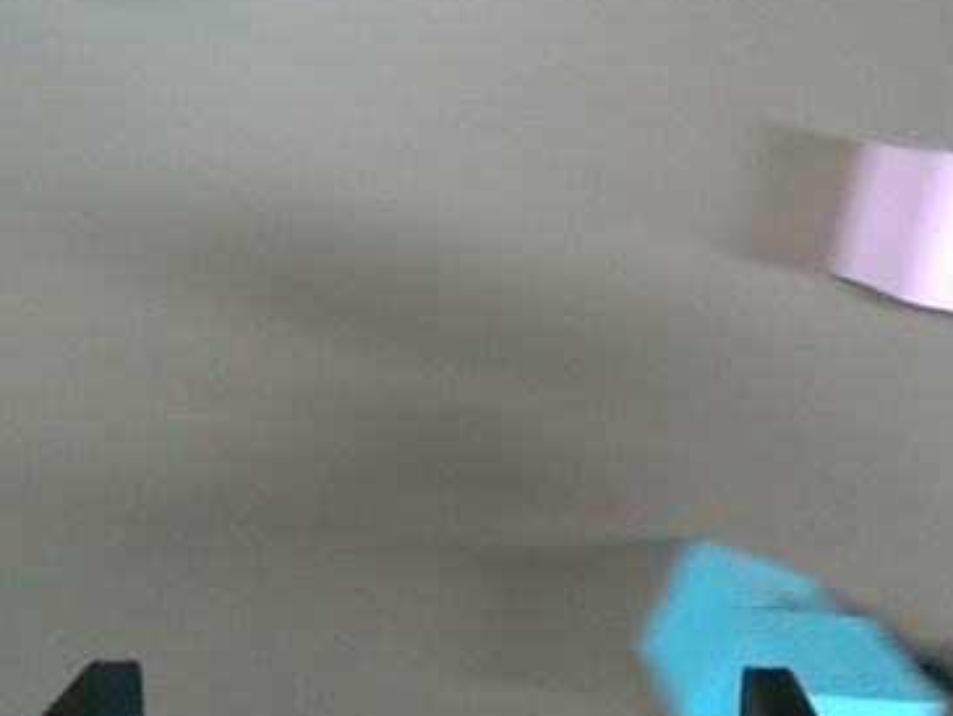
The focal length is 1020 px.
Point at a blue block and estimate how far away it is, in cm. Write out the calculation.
Pixel: (714, 584)
Edge pixels: (648, 670), (775, 565)
Span in the image = √((775 − 648)² + (670 − 565)²) = 165 px
Actual span ≈ 7.7 cm
Distance from the camera = focal length × actual span / span in the image = 1020 × 7.7 / 165 = 47.6 cm
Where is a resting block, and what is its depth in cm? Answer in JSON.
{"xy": [951, 231], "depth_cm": 38.7}
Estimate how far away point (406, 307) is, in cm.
42.8
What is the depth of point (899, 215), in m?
0.410
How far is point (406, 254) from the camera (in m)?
0.422
